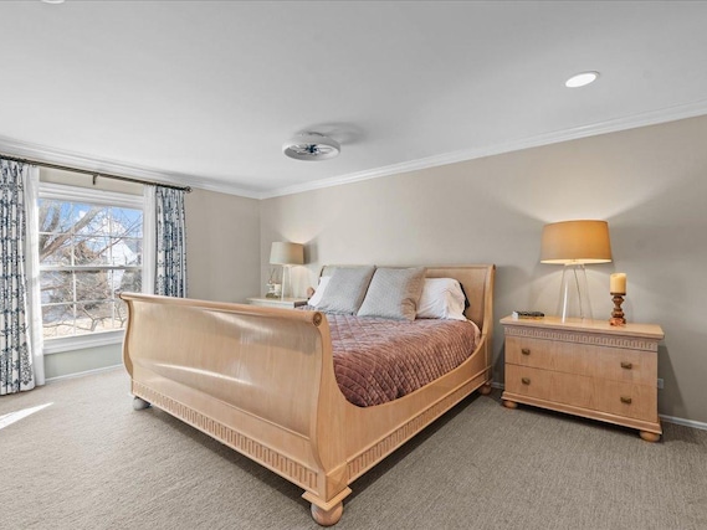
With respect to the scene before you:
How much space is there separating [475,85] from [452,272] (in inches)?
70.0

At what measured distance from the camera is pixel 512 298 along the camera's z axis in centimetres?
335

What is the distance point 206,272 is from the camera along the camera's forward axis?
488cm

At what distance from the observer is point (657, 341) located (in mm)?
2359

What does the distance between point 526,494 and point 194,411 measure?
1.94 meters

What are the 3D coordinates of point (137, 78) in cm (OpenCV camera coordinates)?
(-131, -113, 213)

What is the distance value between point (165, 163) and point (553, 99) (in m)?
3.73

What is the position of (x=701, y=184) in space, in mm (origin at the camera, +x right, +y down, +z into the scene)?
(2428, -565, 2599)

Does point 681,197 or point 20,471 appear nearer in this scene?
point 20,471

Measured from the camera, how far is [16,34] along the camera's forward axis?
1.70 meters

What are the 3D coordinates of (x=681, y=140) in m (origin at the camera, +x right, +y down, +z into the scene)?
(2.35, -0.89, 2.66)

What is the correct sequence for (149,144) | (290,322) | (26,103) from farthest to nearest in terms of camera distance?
(149,144), (26,103), (290,322)

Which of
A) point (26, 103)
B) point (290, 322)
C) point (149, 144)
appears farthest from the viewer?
point (149, 144)

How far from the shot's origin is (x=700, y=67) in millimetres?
2146

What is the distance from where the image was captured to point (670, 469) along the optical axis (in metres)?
2.06

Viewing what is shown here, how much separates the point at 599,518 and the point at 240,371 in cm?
183

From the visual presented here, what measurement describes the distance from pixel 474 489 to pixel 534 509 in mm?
276

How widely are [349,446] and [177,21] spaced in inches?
84.5

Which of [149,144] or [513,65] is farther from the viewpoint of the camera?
[149,144]

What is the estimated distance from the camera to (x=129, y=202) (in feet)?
13.5

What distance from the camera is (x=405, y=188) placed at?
403cm

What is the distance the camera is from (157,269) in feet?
13.9
